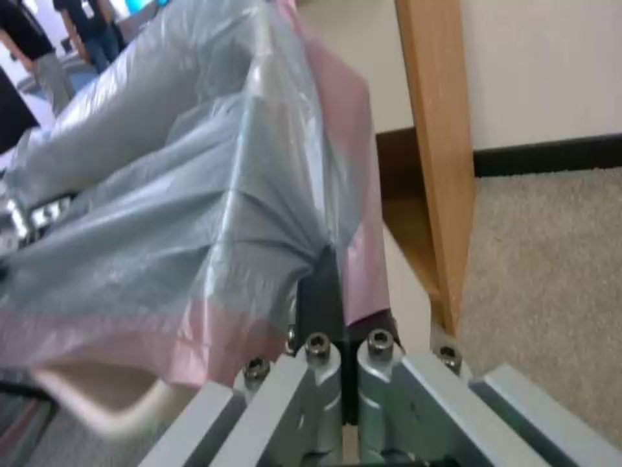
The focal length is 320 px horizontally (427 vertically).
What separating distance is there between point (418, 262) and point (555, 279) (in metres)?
0.227

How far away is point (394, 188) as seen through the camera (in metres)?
0.716

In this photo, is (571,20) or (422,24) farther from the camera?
(571,20)

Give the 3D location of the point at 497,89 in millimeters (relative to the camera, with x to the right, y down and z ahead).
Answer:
(382, -227, 646)

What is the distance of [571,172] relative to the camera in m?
0.664

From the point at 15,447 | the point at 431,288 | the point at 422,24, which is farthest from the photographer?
the point at 15,447

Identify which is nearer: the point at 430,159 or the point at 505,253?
the point at 430,159

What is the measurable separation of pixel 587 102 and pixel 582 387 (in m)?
0.417

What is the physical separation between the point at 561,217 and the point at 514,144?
0.500ft

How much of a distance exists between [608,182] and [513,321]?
1.072ft

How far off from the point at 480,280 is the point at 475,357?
0.440ft

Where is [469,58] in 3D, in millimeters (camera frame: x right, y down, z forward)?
(320, -271, 639)

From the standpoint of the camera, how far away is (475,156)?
0.729 meters

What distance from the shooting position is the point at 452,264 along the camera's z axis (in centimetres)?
51.6

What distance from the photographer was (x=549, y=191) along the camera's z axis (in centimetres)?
65.5

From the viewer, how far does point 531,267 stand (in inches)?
22.20

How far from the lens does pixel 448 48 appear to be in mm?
493

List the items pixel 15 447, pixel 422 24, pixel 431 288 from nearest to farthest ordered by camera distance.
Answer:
pixel 422 24, pixel 431 288, pixel 15 447

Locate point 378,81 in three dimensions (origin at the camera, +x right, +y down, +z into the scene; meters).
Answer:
(0.080, -0.140, 0.380)

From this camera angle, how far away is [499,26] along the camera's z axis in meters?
0.594

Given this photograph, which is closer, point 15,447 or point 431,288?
point 431,288

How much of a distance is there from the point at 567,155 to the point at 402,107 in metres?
0.505

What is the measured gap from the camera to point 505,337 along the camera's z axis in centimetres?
50.2
